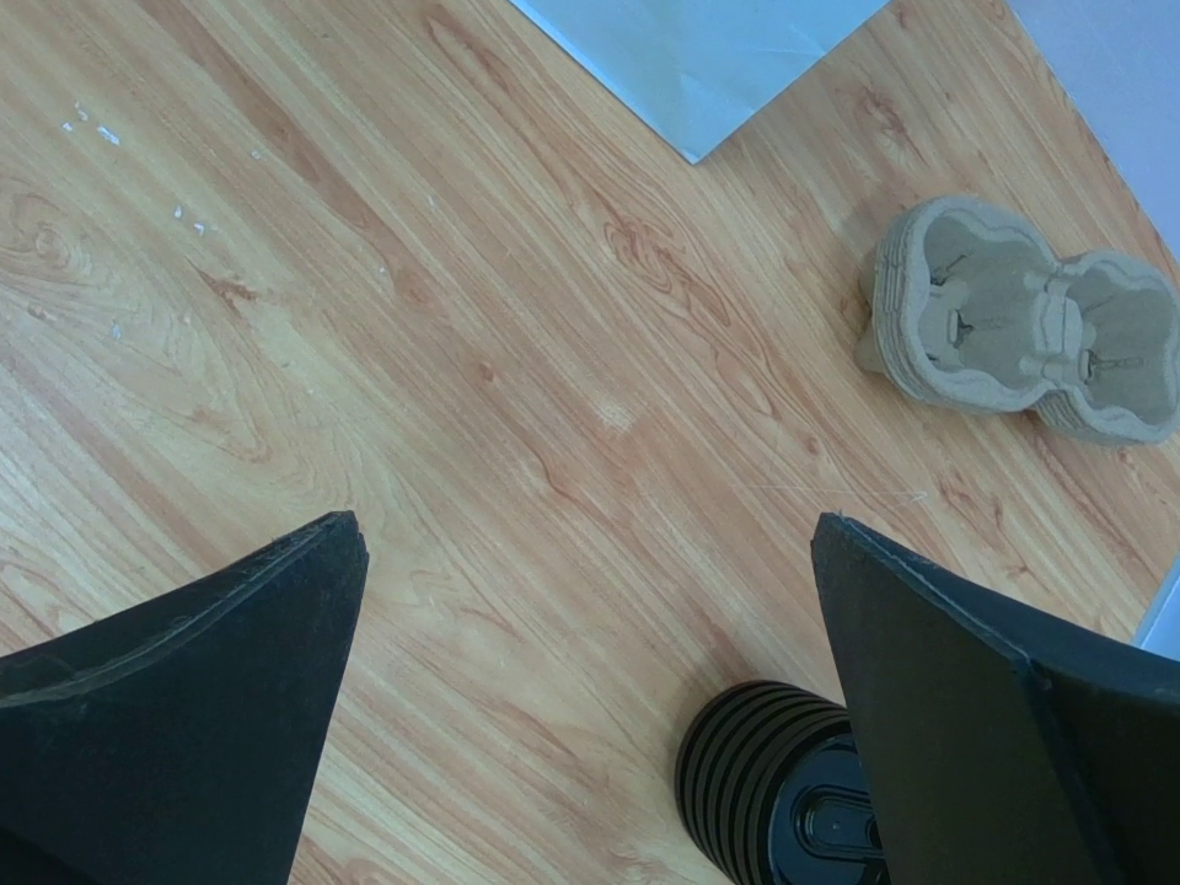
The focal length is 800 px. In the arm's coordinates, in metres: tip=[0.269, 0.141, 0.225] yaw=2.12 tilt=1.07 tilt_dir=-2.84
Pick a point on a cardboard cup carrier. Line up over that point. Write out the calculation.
Cardboard cup carrier: at (1028, 322)
Going straight down, the gripper lands at: (393, 542)
Error right in the image: about 0.315 m
Error up in the image: about 0.114 m
Image right, in the arm's axes = (cos(yaw), sin(yaw)) = (cos(2.12), sin(2.12)) = (-0.522, 0.853)
Image up, in the arm's axes = (-sin(yaw), cos(yaw)) = (-0.853, -0.522)
Move = error right * image right + error up * image up = 0.315 * (-0.522, 0.853) + 0.114 * (-0.853, -0.522) = (-0.262, 0.209) m
Goal = tip + move = (0.269, 0.141) + (-0.262, 0.209) = (0.007, 0.350) m
Distance to move = sqrt((-0.262)^2 + 0.209^2) = 0.335 m
Lined up to begin with (within 0.02 m)? 0.335 >= 0.02, so no
